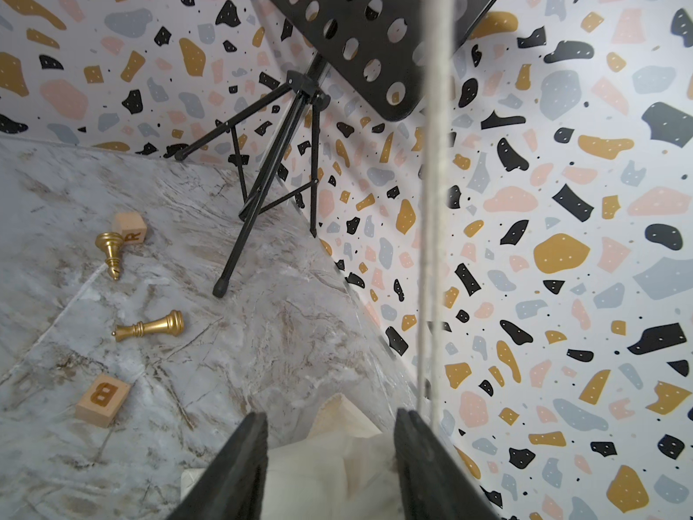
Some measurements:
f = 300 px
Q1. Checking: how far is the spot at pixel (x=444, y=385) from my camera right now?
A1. 572 millimeters

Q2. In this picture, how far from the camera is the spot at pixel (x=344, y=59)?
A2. 362 millimeters

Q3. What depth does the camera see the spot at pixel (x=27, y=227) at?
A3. 333 millimeters

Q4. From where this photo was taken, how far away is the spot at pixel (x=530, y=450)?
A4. 497 millimeters

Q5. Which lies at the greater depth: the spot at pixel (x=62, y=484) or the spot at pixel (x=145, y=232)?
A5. the spot at pixel (x=145, y=232)

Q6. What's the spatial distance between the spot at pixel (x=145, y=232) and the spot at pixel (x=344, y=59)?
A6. 340 millimeters

